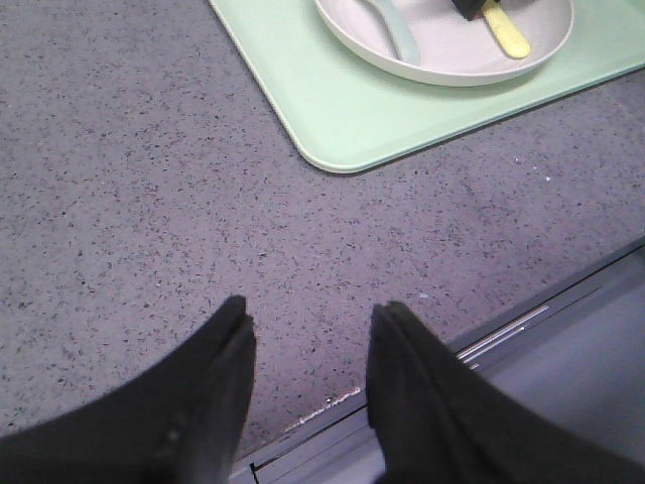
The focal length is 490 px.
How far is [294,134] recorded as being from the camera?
1.148 feet

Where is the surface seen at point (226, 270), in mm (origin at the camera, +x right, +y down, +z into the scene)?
(-59, 31, 301)

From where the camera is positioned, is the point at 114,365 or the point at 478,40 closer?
the point at 114,365

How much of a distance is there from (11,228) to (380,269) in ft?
0.748

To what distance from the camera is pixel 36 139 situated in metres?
0.343

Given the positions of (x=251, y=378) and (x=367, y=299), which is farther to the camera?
(x=367, y=299)

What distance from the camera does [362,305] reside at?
0.295 metres

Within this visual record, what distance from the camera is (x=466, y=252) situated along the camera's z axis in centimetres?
32.0

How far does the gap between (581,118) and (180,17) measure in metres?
0.338

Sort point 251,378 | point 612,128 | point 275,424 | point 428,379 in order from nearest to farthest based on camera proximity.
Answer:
point 428,379 < point 251,378 < point 275,424 < point 612,128

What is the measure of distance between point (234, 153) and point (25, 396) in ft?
0.619

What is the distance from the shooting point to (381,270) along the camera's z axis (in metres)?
0.308

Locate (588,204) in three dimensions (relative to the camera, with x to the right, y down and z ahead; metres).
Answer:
(0.185, -0.011, 0.348)

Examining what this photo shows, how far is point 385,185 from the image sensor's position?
344mm

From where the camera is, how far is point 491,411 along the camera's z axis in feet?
0.247

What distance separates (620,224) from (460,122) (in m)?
0.131

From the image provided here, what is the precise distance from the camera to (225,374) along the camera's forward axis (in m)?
0.089

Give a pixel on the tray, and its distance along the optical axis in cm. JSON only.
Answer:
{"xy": [333, 112], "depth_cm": 37.4}
